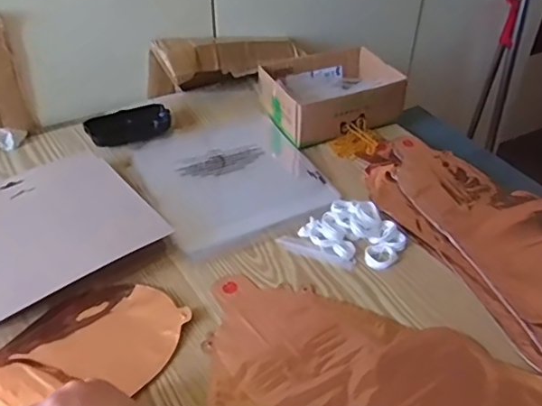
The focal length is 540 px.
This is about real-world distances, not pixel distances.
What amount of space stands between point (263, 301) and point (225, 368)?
82mm

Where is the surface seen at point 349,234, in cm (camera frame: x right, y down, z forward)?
(9.1, 3.6, 62.5)

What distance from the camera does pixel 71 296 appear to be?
0.569 m

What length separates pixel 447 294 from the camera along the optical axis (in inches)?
22.48

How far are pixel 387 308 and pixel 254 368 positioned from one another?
6.10 inches

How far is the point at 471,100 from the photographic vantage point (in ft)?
4.853

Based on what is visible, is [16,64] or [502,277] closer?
[502,277]

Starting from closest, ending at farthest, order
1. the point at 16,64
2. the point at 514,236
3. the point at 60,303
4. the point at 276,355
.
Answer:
1. the point at 276,355
2. the point at 60,303
3. the point at 514,236
4. the point at 16,64

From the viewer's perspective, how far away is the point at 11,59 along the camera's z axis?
2.352 feet

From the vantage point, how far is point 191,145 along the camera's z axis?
0.749 metres

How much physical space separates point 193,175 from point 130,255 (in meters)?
0.152

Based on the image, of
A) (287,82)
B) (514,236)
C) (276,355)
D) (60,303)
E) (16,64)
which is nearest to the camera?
(276,355)

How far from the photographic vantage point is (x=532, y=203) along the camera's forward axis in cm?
69.2

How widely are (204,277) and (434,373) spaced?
0.252m

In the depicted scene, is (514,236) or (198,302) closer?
(198,302)

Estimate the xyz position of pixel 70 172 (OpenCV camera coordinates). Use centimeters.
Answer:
(-22.9, -3.5, 64.7)

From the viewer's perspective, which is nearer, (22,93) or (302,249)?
(302,249)

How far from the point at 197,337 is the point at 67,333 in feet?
0.392

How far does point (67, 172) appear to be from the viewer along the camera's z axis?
647 millimetres

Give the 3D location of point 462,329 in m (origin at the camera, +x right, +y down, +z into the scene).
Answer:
(0.194, 0.129, 0.539)

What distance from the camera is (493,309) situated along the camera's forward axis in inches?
21.97

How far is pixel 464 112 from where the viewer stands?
1509 millimetres

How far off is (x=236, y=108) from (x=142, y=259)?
323mm
